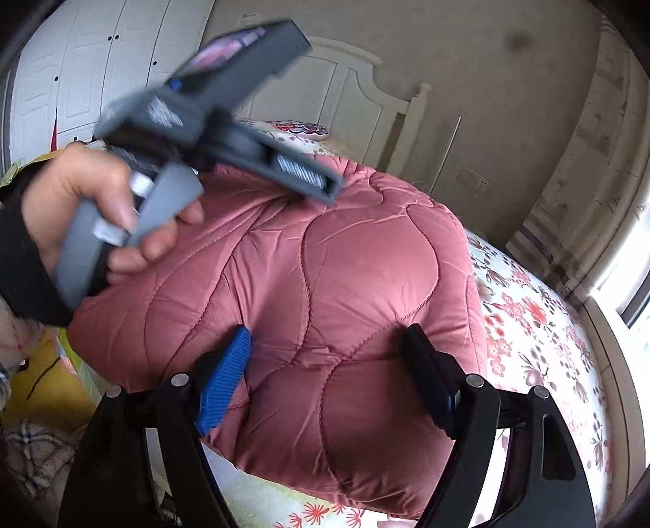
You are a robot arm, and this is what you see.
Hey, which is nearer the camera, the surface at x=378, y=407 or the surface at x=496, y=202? The surface at x=378, y=407.
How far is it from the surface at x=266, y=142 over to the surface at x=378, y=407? 122 mm.
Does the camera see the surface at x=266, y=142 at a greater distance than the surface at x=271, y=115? No.
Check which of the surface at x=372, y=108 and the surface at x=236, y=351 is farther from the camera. The surface at x=372, y=108.
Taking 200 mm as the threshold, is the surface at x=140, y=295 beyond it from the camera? No.
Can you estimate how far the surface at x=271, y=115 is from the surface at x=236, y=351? 1531 mm.
